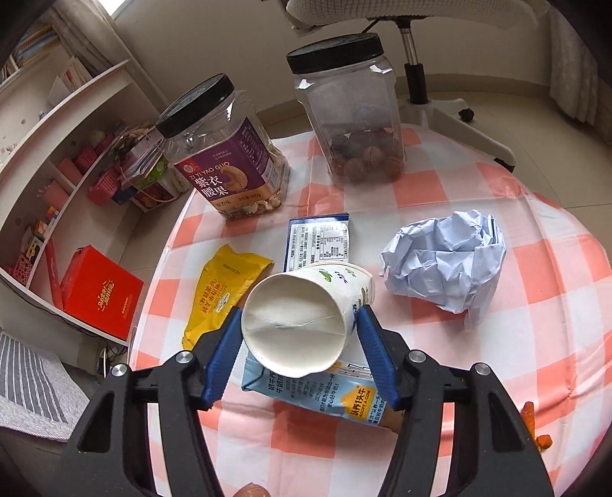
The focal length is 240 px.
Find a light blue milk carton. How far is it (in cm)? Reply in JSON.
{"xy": [318, 394], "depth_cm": 11.1}
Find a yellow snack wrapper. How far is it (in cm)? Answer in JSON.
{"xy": [222, 294], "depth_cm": 23.8}
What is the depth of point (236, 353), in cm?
10.2
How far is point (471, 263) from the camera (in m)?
0.111
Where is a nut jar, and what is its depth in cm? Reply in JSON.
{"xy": [352, 111], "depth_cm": 18.5}
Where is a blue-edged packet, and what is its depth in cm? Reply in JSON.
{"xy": [318, 241], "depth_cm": 20.7}
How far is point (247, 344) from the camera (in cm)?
11.1
